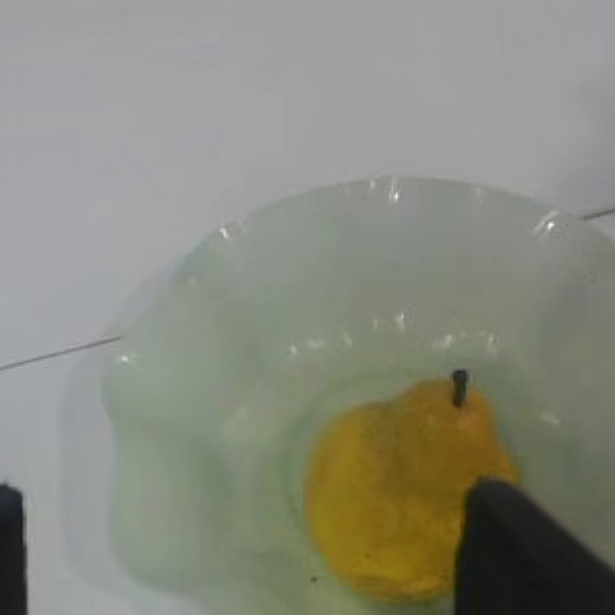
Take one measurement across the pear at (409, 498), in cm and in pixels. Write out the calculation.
True size: about 7.2 cm
Endpoints: (314, 539), (510, 455)
Apparent size = sqrt((510 - 314)^2 + (539 - 455)^2) = 213 px
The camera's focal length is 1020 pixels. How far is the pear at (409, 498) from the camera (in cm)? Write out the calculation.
Distance from the camera = focal length * true size / apparent size = 1020 * 7.2 / 213 = 34.5 cm
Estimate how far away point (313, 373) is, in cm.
43.2
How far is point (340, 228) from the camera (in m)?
0.43
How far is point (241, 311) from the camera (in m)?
0.42
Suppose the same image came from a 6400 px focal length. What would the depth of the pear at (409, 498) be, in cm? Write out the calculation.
Distance from the camera = focal length * true size / apparent size = 6400 * 7.2 / 213 = 216.3 cm
